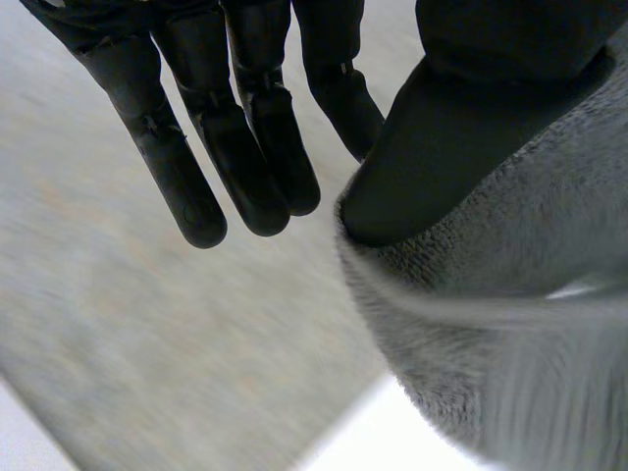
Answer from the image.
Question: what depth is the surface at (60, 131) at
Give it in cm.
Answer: 63.6

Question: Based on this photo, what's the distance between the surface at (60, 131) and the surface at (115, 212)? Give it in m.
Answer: 0.166

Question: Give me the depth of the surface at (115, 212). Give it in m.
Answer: 0.629

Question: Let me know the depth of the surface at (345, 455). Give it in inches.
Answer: 21.6

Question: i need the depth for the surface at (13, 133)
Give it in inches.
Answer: 24.7

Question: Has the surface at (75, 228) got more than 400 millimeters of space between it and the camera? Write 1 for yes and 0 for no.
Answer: 1

